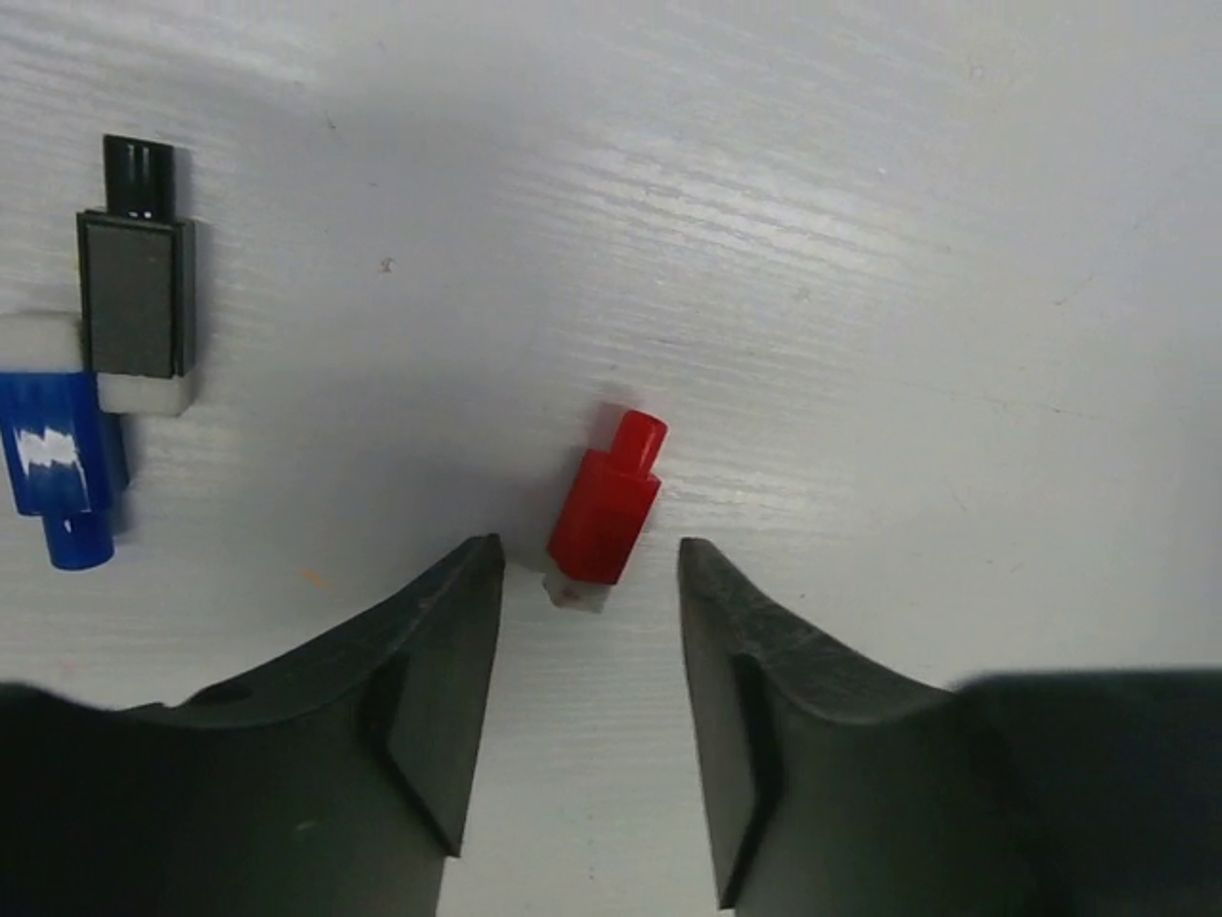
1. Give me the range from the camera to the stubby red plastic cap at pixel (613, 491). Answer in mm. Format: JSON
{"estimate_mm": 142}
